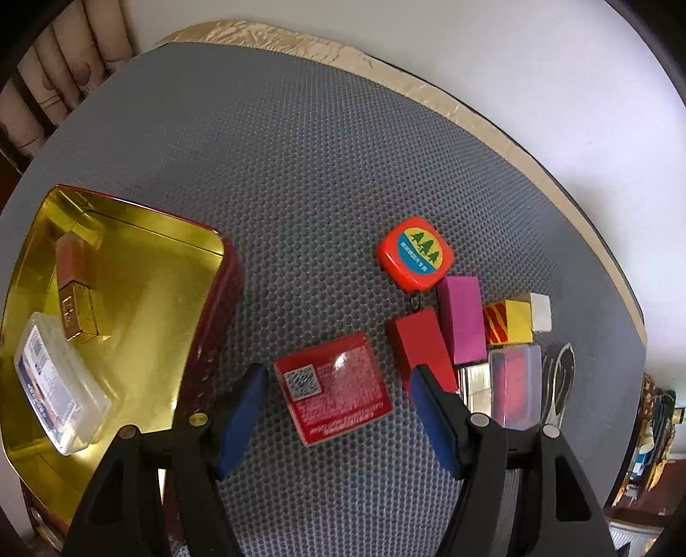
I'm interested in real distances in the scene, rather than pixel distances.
Straight-line distance, point column 275, row 484 to point column 453, row 160: 30.9 cm.
Measured from the camera, point column 453, row 160 is 21.5 cm away.
Point column 455, row 195 appears at a camera distance of 20.6 cm.
The distance from the camera to point column 504, row 323 comes out to 16.3 cm.
In the real scene, point column 504, row 323 and point column 560, row 312 are separated by 13.0 cm, point to point.
The camera sees point column 275, row 484 at a depth of 14.1 cm.
From the viewpoint of this photo, point column 179, row 162 is 16.9 cm away.
Point column 346, row 479 is at a depth of 15.0 cm.
